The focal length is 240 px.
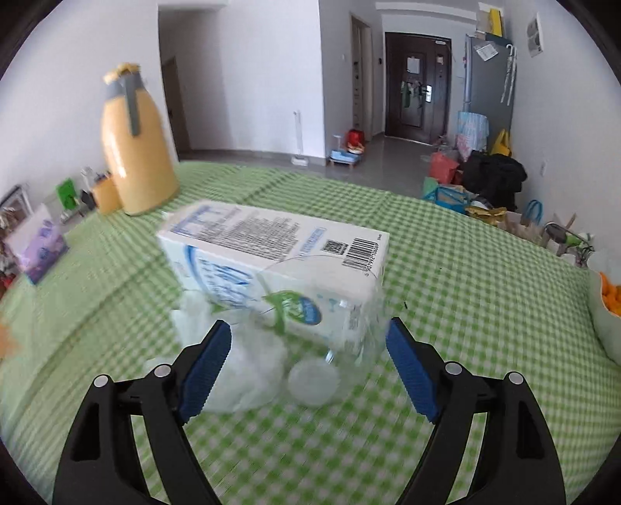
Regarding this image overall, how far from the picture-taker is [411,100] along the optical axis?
3.38 meters

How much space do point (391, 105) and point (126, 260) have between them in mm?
4776

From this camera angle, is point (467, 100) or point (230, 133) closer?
point (467, 100)

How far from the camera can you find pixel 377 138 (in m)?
3.83

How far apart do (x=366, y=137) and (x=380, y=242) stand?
3992 mm

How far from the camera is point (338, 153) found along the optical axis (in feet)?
8.62

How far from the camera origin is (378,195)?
1.303 ft

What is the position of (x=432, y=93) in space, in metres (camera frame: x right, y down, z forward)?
(2.197, -2.927, 3.094)

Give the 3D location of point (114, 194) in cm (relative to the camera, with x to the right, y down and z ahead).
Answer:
(-48.6, -15.7, 43.3)

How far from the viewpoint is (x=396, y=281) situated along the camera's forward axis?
245 mm

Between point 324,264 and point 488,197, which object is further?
point 488,197

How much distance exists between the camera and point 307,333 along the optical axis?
189 mm

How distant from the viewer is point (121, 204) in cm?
45.4

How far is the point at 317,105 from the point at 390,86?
7.646 ft

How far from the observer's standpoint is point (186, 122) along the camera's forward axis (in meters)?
3.32

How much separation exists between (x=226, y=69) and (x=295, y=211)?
135.65 inches

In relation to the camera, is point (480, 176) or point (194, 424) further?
point (480, 176)

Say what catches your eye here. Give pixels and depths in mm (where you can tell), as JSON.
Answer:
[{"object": "clear plastic bottle", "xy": [322, 330]}, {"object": "yellow jug", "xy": [133, 143], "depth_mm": 329}, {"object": "white milk carton", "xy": [271, 252], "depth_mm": 173}]
